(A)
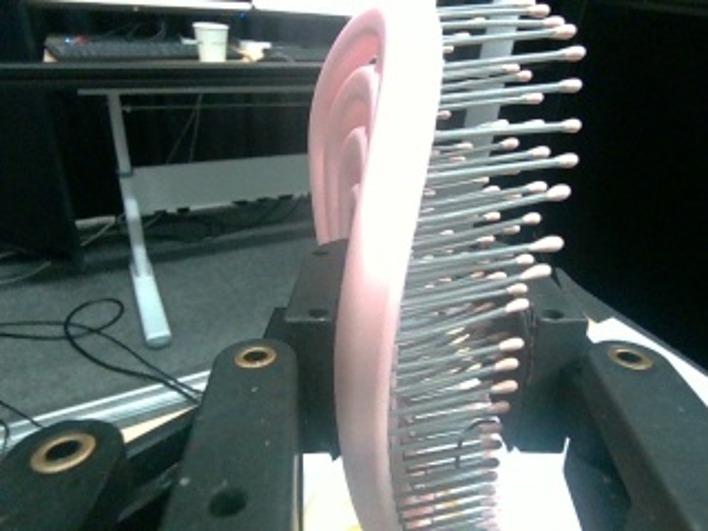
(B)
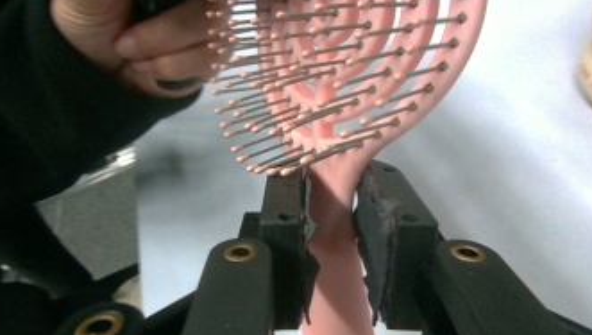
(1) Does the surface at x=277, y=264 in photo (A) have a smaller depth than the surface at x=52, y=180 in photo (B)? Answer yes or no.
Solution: no
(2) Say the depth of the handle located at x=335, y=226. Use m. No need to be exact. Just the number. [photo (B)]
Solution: 0.1
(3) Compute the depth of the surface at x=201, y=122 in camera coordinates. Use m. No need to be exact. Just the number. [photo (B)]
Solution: 0.4
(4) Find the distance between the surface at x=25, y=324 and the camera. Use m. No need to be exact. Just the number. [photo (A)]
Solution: 1.4
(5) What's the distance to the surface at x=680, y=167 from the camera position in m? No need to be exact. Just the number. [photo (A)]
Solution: 1.0
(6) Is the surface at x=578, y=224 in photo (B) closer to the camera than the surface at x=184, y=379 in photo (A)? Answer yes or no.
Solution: yes
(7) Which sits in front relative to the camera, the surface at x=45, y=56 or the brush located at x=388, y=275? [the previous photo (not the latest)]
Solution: brush located at x=388, y=275
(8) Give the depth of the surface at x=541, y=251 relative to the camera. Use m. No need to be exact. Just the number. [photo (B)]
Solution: 0.2
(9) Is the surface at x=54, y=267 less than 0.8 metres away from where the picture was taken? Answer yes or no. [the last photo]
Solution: yes
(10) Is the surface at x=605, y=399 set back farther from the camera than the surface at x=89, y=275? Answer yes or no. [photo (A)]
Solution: no
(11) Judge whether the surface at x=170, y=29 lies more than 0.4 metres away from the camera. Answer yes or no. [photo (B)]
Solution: no
